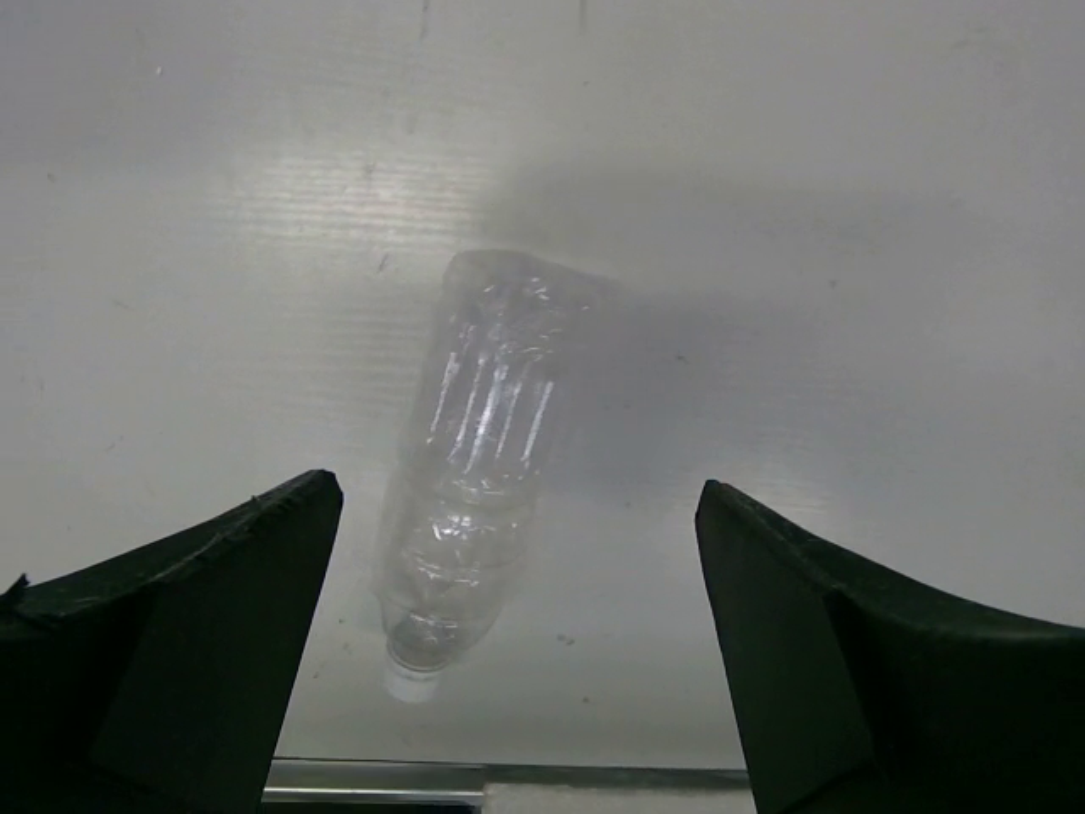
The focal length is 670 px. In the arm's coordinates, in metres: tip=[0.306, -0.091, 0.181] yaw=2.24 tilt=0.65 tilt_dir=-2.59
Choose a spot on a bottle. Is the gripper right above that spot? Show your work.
Bottle: at (514, 312)
Where the gripper would land: (501, 366)
Gap right in the image ~ 0.006 m
Gap up in the image ~ 0.025 m
Image right, in the arm's axes = (cos(yaw), sin(yaw)) = (cos(2.24), sin(2.24)) = (-0.620, 0.784)
Image up, in the arm's axes = (-sin(yaw), cos(yaw)) = (-0.784, -0.620)
Move = gap right * image right + gap up * image up = 0.006 * (-0.620, 0.784) + 0.025 * (-0.784, -0.620) = (-0.023, -0.011) m
Goal = tip + move = (0.306, -0.091) + (-0.023, -0.011) = (0.283, -0.102) m
Distance to move = sqrt((-0.023)**2 + (-0.011)**2) = 0.025 m
Lined up (within 0.02 m)? 0.025 >= 0.02, so no
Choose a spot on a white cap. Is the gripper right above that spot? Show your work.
White cap: at (409, 685)
Where the gripper would land: (501, 366)
Gap right in the image ~ -0.052 m
Gap up in the image ~ -0.173 m
Image right, in the arm's axes = (cos(yaw), sin(yaw)) = (cos(2.24), sin(2.24)) = (-0.620, 0.784)
Image up, in the arm's axes = (-sin(yaw), cos(yaw)) = (-0.784, -0.620)
Move = gap right * image right + gap up * image up = -0.052 * (-0.620, 0.784) + (-0.173) * (-0.784, -0.620) = (0.168, 0.066) m
Goal = tip + move = (0.306, -0.091) + (0.168, 0.066) = (0.474, -0.025) m
Distance to move = sqrt(0.168**2 + 0.066**2) = 0.180 m
Lined up (within 0.02 m)? 0.180 >= 0.02, so no
